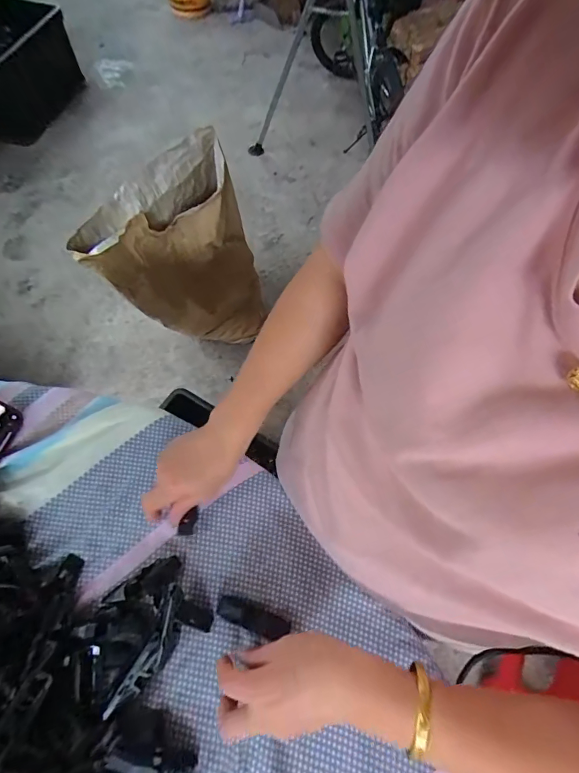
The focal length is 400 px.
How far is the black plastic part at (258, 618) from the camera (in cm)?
40.4
